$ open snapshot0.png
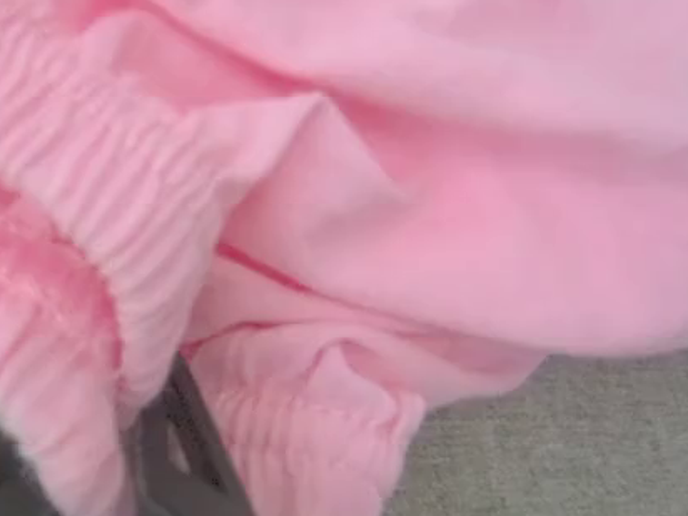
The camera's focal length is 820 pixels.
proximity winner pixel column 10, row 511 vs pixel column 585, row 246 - Pixel column 10, row 511.
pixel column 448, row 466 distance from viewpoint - 135 millimetres.
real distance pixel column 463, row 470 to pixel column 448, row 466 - 3 millimetres.
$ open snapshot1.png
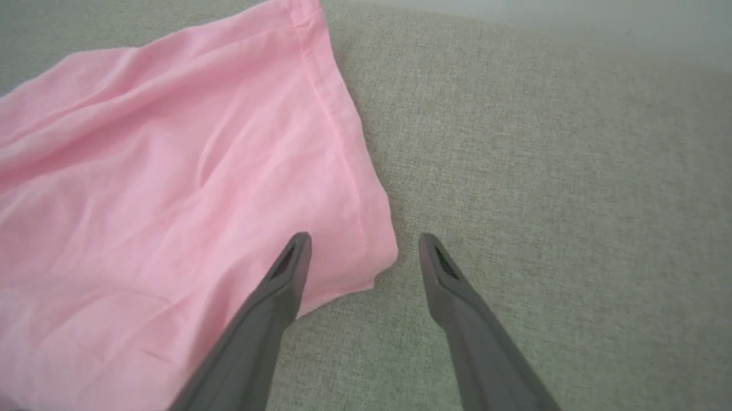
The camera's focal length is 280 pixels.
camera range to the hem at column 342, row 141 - 143 millimetres.
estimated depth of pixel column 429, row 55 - 188 millimetres.
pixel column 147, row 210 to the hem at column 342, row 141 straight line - 101 millimetres.
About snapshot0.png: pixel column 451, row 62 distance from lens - 122 millimetres.
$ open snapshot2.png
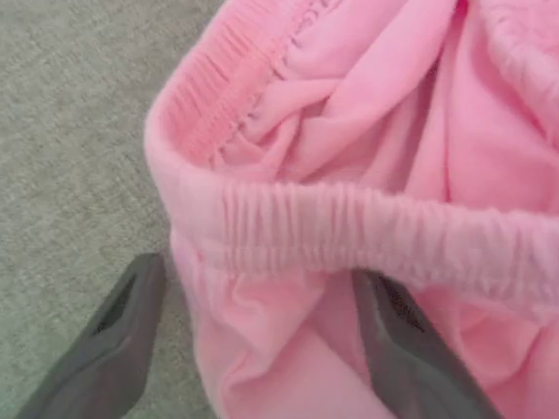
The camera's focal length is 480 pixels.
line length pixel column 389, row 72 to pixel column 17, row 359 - 100 millimetres.
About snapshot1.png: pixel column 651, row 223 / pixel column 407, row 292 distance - 142 millimetres.
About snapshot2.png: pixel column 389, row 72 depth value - 102 millimetres.
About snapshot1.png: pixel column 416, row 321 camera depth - 130 millimetres.
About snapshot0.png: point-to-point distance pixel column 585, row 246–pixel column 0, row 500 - 92 millimetres.
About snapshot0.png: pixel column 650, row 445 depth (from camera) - 157 millimetres.
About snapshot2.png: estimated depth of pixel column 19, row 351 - 102 millimetres.
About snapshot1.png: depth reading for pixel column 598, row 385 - 124 millimetres.
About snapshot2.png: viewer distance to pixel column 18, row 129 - 121 millimetres.
